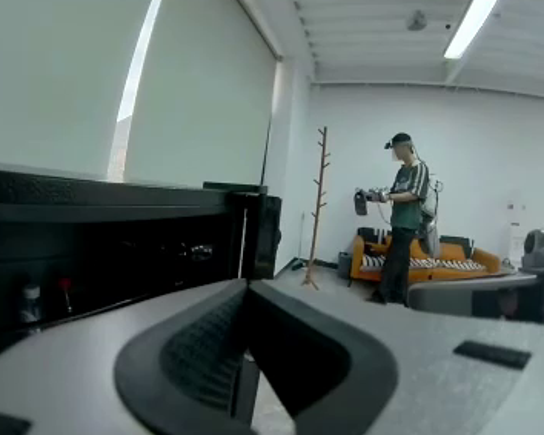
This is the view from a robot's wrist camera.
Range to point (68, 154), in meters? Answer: 0.62 m
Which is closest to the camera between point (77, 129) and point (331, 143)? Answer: point (77, 129)
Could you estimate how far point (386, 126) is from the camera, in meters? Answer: 2.97 m
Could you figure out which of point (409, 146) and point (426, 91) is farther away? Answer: point (426, 91)
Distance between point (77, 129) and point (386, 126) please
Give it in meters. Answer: 3.46 m
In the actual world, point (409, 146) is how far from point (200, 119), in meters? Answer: 1.96 m
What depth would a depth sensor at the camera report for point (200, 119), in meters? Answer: 1.28 m
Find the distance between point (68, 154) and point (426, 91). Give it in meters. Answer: 3.97 m
